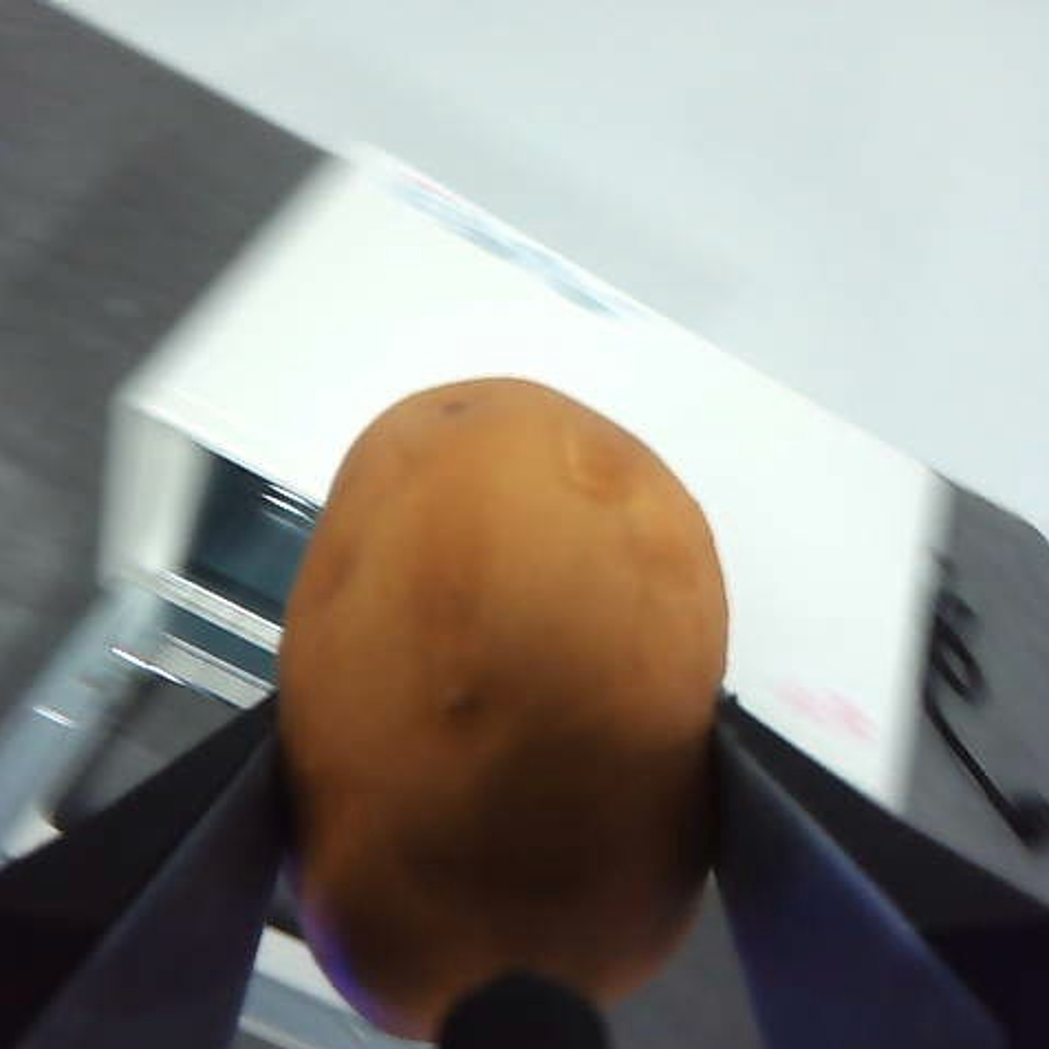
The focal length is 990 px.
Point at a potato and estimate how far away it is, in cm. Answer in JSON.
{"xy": [503, 651], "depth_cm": 9.9}
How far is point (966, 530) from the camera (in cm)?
86.8
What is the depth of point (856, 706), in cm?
44.5
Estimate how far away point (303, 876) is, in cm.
11.1
